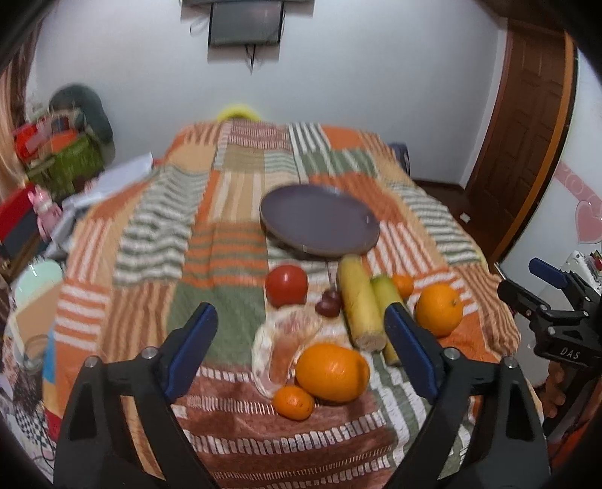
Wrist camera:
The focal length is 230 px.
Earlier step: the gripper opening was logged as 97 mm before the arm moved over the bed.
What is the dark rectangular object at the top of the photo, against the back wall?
It looks like a dark screen mounted on the wall, with a cable hanging below it.
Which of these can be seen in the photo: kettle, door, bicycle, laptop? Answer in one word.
Door
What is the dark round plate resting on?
The patchwork striped cover
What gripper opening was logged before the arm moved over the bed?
The gripper opening was logged as 97 mm.
Determine whether the tomato @ column 286, row 285 is positioned at a distance of less than 420 millimeters from the camera.
Yes.
Let me know the depth of the bed @ column 232, row 319. Roughly is fine. Tell me briefly.
227 millimeters from the camera.
